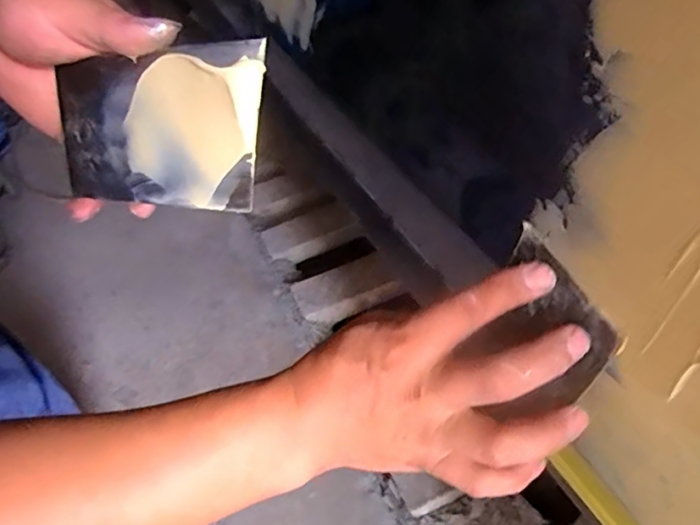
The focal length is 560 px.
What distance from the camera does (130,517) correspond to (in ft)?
0.813

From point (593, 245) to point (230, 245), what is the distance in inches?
44.82

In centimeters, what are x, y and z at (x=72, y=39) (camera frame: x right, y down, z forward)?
(-13.3, -10.7, 26.8)

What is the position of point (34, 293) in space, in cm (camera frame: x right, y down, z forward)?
(-71.7, 7.0, 126.9)

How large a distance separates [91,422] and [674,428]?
0.872 feet

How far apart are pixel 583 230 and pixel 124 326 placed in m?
0.985

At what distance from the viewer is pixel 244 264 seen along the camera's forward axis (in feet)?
4.147

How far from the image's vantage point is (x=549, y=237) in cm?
27.6

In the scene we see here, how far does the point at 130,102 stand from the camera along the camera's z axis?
10.85 inches

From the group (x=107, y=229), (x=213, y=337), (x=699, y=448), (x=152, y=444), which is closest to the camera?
(x=699, y=448)

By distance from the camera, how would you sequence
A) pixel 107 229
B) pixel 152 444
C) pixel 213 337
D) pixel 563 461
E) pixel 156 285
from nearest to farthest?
pixel 152 444
pixel 563 461
pixel 213 337
pixel 156 285
pixel 107 229

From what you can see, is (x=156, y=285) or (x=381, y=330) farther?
(x=156, y=285)

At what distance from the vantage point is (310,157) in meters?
1.347

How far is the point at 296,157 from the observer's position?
136.1cm

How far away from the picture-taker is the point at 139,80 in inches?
10.53

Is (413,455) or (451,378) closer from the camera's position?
(451,378)

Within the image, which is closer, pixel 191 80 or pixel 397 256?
pixel 191 80

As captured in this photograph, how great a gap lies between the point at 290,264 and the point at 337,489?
1.887ft

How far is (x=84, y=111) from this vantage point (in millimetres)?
294

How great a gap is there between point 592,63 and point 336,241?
1.100 meters

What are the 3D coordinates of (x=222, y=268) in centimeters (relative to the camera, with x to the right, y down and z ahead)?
(-28.8, 1.4, 126.3)

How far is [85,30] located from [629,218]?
9.96 inches

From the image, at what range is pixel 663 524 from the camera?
29.5 centimetres
